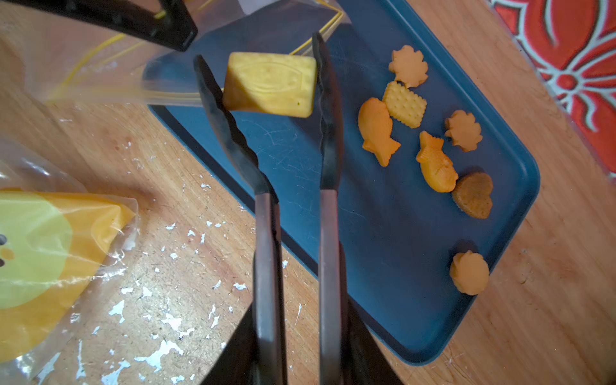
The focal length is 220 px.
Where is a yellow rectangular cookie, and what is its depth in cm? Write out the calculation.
Location: (270, 82)
Edges: (225, 79), (314, 88)
Apparent size = sqrt((314 - 225)^2 + (88 - 79)^2) = 89 px
Actual size: about 4.6 cm
Depth = focal length * actual size / apparent size = 220 * 4.6 / 89 = 11.4 cm
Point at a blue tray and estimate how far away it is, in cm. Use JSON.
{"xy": [405, 229], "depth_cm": 23.5}
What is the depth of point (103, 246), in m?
0.167
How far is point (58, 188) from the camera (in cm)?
16.3
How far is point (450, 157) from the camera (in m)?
0.252
